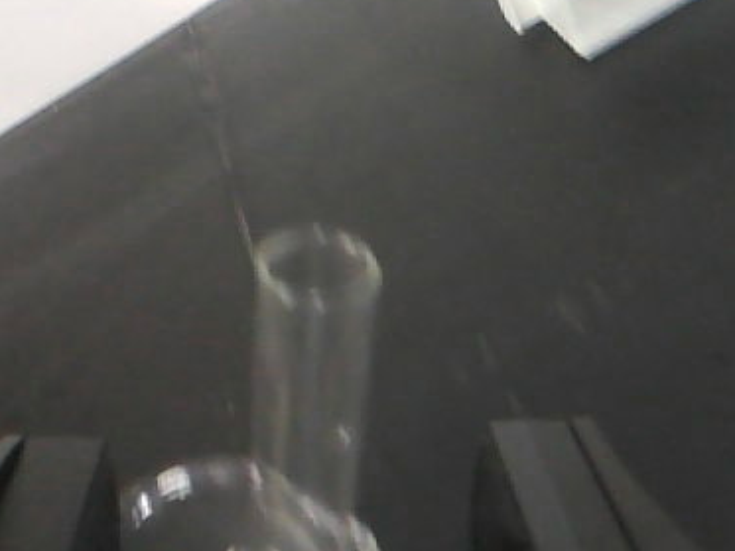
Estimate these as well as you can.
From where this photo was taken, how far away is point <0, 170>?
0.624 meters

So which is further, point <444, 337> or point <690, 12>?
Point <690, 12>

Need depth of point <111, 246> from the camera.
0.494 meters

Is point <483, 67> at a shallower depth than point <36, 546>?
No

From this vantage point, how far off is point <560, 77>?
0.412 meters

